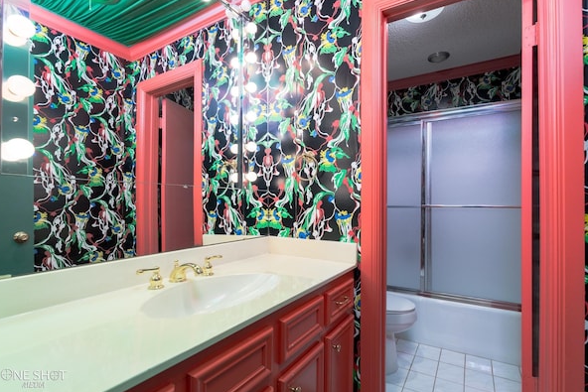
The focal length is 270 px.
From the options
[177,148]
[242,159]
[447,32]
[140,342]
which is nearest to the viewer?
[140,342]

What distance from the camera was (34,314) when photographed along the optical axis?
724mm

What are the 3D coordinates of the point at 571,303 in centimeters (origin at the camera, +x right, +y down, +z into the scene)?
(99, 38, 91)

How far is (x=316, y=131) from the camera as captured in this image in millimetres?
1404

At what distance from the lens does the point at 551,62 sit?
0.93m

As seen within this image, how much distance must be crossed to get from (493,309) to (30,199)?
287 cm

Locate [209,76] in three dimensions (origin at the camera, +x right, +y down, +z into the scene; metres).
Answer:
(-0.44, -0.62, 1.40)

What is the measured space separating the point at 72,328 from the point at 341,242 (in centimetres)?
101

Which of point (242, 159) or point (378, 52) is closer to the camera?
point (378, 52)

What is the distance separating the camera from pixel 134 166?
1.02 metres

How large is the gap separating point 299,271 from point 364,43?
111 cm

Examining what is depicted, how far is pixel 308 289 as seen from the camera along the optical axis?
0.91 metres

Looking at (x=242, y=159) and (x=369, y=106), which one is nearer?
(x=369, y=106)

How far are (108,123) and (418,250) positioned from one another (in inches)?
104

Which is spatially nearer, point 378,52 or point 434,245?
point 378,52

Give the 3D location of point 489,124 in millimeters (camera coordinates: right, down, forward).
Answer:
(1746, -640, 2301)

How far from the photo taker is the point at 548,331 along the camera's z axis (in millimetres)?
952

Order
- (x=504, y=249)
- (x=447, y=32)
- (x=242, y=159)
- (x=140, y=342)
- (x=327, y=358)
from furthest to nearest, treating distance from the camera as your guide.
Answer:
(x=504, y=249) → (x=447, y=32) → (x=242, y=159) → (x=327, y=358) → (x=140, y=342)

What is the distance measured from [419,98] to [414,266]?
169cm

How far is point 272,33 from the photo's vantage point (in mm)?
1552

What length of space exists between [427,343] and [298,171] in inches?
74.4

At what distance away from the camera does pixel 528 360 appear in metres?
1.05

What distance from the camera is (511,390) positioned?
1603mm
